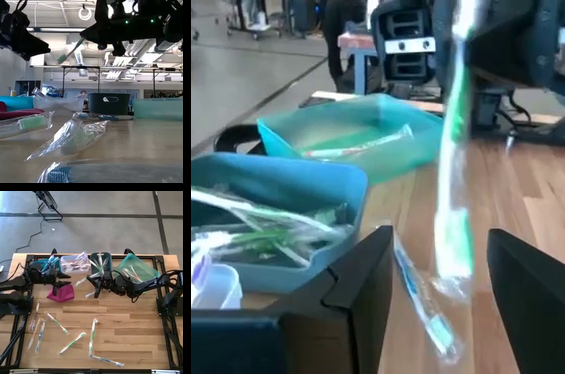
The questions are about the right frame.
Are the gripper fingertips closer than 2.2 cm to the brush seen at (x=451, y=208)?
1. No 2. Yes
1
